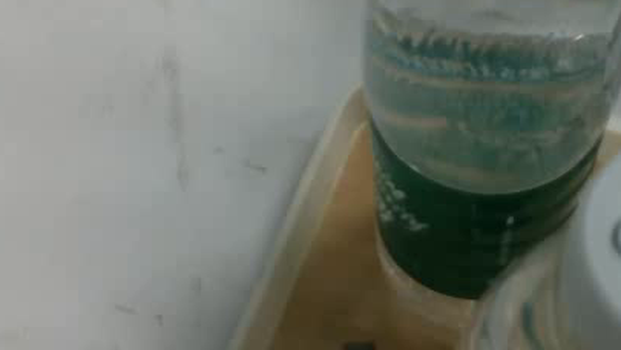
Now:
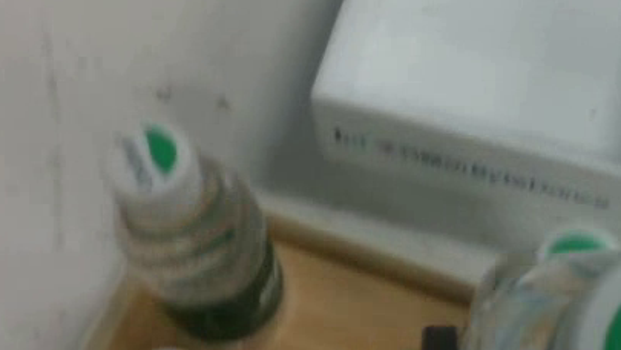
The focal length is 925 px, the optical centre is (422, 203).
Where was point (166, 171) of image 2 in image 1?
out of view
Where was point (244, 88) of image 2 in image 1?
out of view
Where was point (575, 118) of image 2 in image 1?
out of view
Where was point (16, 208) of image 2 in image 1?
[112, 131]
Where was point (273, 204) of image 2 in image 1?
hidden
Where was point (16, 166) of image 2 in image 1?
[108, 74]
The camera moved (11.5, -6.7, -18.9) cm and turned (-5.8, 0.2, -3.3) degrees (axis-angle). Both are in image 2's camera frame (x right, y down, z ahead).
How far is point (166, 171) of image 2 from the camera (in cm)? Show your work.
In image 1: out of view, so can't triangulate
Estimated depth ≈ 32.1 cm
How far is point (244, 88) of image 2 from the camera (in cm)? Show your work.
In image 1: out of view, so can't triangulate
Estimated depth ≈ 54.4 cm
